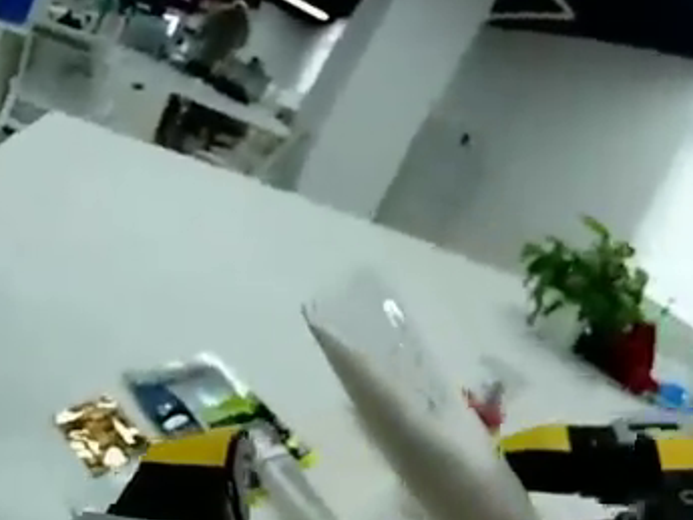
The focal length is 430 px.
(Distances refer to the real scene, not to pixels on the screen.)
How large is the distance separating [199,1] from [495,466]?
5.383m

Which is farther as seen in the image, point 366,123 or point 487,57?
point 487,57

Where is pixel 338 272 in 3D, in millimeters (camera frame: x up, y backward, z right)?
(-23, -840, -16)

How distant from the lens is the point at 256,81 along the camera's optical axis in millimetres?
3374

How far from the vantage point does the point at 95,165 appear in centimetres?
71.6

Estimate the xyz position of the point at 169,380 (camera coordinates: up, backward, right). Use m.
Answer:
(-0.111, -0.370, -0.172)

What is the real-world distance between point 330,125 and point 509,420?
2624 mm

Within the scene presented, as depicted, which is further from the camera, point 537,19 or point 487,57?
point 487,57

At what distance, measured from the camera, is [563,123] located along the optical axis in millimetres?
2827

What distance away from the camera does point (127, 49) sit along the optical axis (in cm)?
301.8

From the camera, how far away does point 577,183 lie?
2.645 metres

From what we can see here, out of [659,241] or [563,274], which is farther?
[659,241]

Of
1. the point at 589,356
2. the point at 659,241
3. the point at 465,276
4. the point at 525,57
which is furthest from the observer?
the point at 525,57

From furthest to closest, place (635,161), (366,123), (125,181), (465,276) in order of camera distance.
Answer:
(366,123)
(635,161)
(465,276)
(125,181)

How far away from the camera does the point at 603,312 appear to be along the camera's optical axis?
910 millimetres

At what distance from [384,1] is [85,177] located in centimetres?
274.9

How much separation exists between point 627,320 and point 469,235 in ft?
8.146

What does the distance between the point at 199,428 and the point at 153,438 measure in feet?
0.148

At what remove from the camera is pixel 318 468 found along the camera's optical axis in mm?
358

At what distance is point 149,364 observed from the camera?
37.9cm

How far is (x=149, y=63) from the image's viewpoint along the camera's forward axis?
8.692 feet

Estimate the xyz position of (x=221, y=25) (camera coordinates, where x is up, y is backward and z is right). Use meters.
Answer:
(2.297, -3.733, -1.378)

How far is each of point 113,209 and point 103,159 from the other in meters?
0.234
